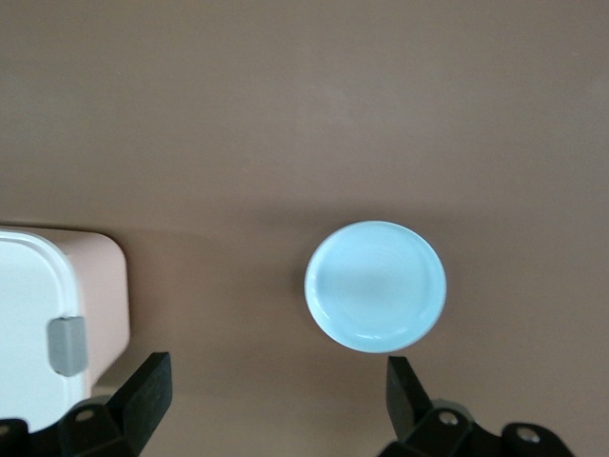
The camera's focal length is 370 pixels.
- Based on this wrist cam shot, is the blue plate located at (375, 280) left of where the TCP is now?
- No.
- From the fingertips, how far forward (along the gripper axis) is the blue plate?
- 339 mm.
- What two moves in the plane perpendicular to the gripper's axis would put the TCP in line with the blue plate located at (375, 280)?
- Right: 108 mm; down: 49 mm.
